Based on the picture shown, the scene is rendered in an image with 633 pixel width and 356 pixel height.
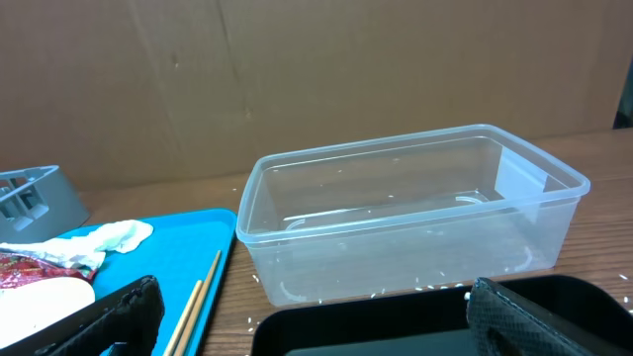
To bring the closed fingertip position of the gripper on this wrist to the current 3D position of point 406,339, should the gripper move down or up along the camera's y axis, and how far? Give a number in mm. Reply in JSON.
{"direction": "down", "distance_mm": 102}

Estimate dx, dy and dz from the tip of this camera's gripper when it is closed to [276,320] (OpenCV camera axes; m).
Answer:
(-0.030, 0.084, 0.168)

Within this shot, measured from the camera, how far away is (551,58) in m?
0.533

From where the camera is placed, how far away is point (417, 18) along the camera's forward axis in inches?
20.19

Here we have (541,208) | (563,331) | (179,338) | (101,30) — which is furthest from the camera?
(101,30)

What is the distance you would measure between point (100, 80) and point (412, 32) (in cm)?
55.8

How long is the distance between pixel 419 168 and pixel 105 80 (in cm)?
56.8

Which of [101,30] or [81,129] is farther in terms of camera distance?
[81,129]

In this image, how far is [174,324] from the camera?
321 millimetres

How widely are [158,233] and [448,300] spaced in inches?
16.15

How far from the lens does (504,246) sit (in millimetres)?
298

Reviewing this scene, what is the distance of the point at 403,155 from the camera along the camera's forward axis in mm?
429

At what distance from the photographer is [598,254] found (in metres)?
0.324

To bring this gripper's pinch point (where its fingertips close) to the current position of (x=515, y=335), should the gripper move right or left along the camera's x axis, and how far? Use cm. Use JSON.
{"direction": "right", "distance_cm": 4.7}

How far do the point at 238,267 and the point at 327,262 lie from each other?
147 mm

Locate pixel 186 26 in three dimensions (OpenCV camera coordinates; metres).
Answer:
(-0.212, -0.250, 0.531)

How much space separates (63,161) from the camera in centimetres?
66.6

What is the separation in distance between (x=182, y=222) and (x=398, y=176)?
33.2 cm

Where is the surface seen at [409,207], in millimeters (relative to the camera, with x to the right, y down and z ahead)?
(136, 43, 453)

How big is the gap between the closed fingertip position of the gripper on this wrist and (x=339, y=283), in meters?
0.231

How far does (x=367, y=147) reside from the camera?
1.394 ft

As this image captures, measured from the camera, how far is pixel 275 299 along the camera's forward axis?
0.323 m

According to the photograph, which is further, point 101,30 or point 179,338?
point 101,30

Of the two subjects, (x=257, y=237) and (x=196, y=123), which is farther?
(x=196, y=123)

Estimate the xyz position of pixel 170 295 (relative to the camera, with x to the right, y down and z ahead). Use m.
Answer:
(-0.161, 0.134, 0.360)

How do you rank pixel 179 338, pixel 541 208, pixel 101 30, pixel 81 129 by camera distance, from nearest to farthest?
pixel 541 208
pixel 179 338
pixel 101 30
pixel 81 129

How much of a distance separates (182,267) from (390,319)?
0.267 metres
